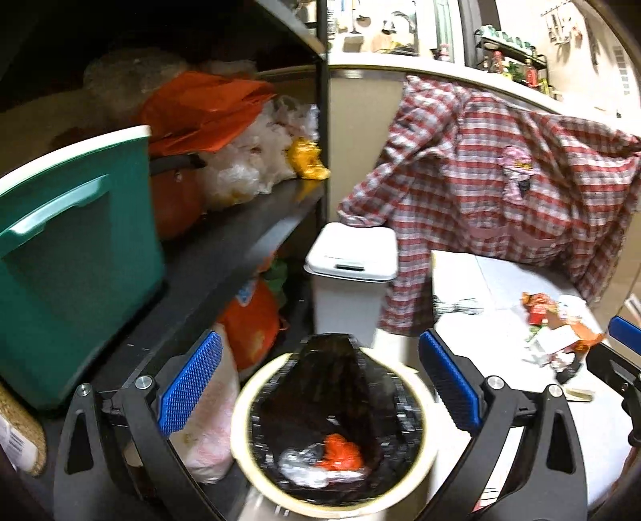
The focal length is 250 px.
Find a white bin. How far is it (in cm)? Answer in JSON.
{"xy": [352, 265], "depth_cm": 50.1}
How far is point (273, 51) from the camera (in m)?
0.416
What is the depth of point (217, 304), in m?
0.242
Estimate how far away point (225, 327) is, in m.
0.389
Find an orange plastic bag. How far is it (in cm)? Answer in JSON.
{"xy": [199, 111], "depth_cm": 23.3}
